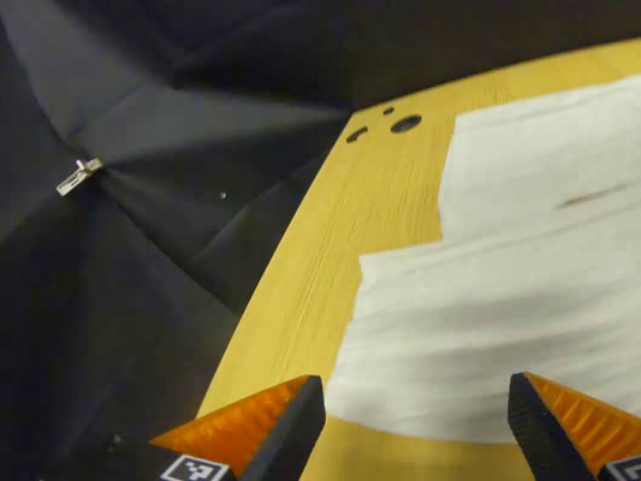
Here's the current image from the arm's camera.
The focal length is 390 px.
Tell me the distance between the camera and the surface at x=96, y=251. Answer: 63.7 cm
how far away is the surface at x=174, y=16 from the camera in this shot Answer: 51.4 cm
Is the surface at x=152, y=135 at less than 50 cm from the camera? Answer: No
